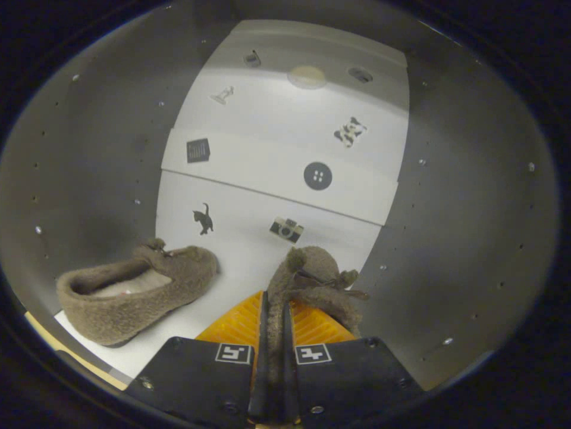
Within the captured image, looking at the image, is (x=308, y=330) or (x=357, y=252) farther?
(x=357, y=252)

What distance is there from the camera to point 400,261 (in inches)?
7.40

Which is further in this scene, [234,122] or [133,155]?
[234,122]

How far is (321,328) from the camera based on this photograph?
0.298ft

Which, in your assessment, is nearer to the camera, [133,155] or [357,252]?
[133,155]

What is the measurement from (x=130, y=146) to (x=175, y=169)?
3.43 inches

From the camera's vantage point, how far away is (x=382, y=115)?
22.2 centimetres

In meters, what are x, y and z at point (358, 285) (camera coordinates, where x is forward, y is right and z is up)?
(0.259, 0.110, -0.119)

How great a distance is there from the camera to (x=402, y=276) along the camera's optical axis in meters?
0.174

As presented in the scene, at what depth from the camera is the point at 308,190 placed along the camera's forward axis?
0.805ft

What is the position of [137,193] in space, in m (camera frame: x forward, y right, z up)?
(0.212, -0.202, 0.036)

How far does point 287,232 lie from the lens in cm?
25.9

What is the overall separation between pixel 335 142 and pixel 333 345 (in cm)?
24.6

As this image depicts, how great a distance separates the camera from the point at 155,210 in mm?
265

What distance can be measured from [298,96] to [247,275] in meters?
0.306

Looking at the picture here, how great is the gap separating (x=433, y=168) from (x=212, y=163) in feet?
0.910

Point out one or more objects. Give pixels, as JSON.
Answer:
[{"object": "cabinet", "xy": [84, 179]}]

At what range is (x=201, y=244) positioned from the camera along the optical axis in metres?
0.272
